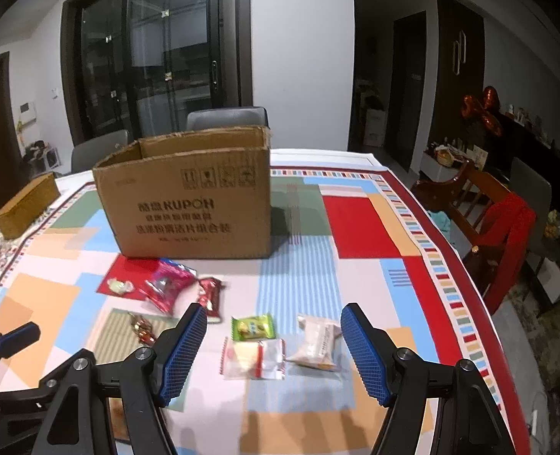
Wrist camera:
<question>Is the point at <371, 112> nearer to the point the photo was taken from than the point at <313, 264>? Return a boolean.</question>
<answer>False</answer>
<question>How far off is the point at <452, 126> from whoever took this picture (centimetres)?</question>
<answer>About 182.3 cm</answer>
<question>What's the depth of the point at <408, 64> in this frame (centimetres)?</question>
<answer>About 214.3 cm</answer>
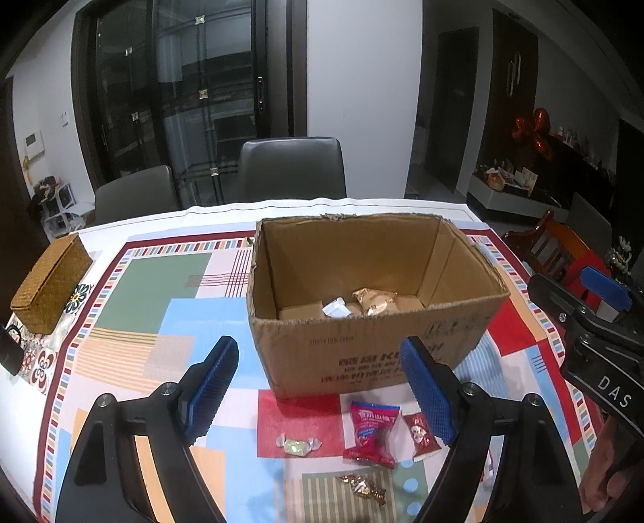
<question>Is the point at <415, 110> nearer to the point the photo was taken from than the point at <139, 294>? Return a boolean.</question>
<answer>False</answer>
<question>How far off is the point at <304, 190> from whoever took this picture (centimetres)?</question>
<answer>About 82.6 cm</answer>
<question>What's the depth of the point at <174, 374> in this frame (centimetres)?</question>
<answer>About 27.0 cm</answer>
